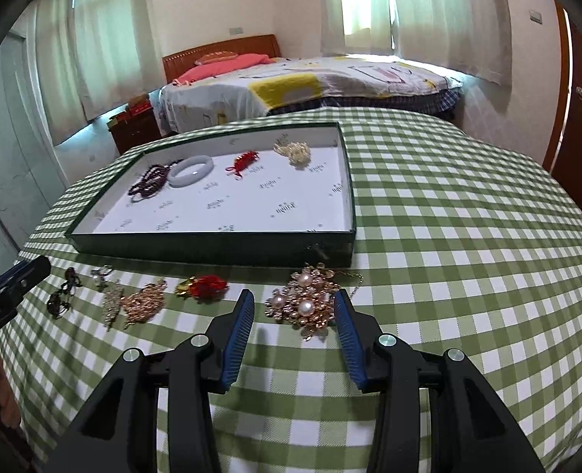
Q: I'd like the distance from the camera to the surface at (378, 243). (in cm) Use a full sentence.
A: The distance from the camera to the surface at (378, 243) is 17.4 cm.
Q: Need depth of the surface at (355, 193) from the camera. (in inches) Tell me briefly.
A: The depth of the surface at (355, 193) is 8.8 in.
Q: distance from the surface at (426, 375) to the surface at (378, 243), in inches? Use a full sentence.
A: The segment joining the surface at (426, 375) and the surface at (378, 243) has a length of 4.9 in.
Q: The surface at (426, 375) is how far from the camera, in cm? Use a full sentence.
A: The camera sees the surface at (426, 375) at a depth of 6.0 cm.
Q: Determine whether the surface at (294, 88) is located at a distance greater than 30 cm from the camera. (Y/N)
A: Y
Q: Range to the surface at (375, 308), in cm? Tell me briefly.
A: The surface at (375, 308) sits 13.7 cm from the camera.
